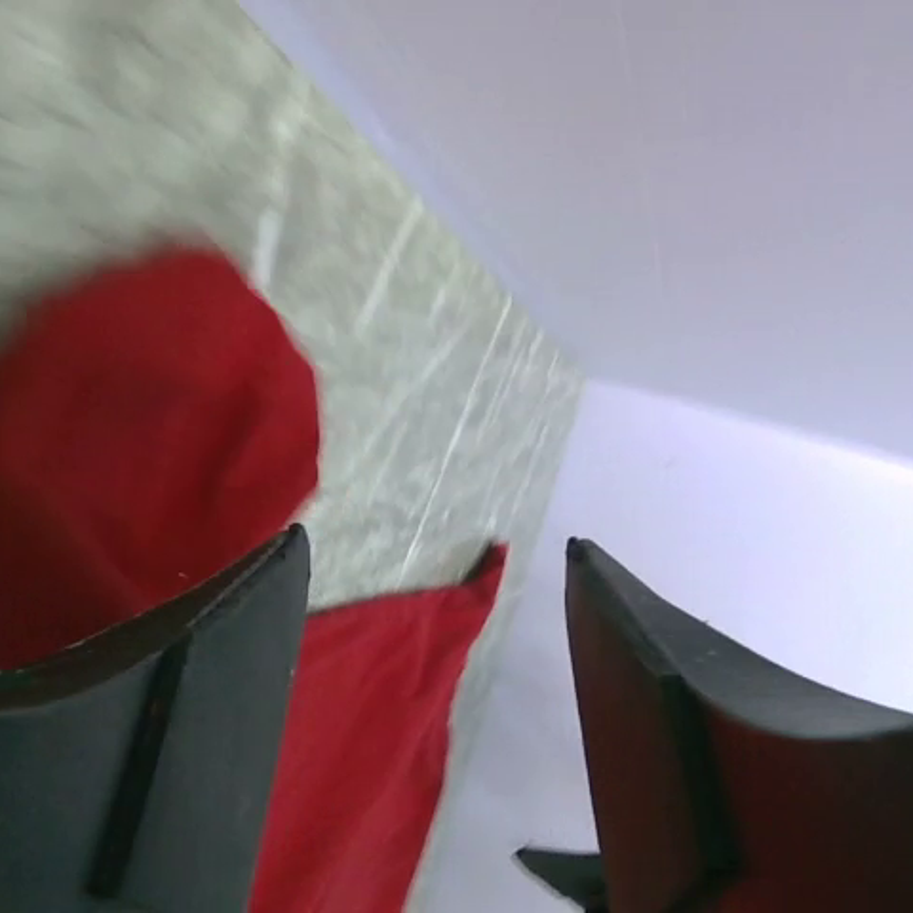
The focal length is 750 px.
(1) Is the red cloth at (x=381, y=660) right of the gripper or left of it?
Solution: left
(2) What is the remaining forward travel for the fingers to reach the red cloth at (x=381, y=660)?
Solution: ~8.3 centimetres
